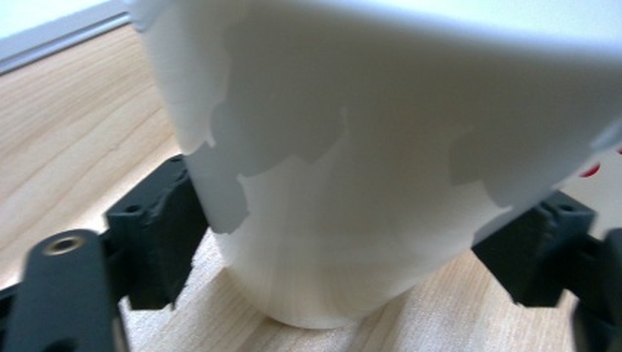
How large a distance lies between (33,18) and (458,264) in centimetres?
23.4

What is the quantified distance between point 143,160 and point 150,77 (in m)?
0.057

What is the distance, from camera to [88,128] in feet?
0.465

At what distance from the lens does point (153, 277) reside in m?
0.071

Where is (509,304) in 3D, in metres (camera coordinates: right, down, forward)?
(0.074, 0.047, 0.117)

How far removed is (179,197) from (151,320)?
0.162 feet

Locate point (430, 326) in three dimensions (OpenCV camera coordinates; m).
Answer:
(0.041, 0.052, 0.109)

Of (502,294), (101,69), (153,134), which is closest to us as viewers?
(502,294)

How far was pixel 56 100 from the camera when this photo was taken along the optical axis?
5.85 inches

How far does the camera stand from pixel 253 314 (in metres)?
0.105

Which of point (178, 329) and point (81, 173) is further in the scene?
point (81, 173)

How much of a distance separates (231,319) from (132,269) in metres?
0.044

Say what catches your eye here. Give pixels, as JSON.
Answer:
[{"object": "cup", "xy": [367, 182]}]

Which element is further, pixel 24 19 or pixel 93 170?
pixel 24 19

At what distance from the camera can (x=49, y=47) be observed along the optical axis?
0.163 m

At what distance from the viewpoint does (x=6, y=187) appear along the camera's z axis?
120mm

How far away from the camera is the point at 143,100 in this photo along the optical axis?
0.156 m

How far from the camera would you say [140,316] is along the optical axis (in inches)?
3.92
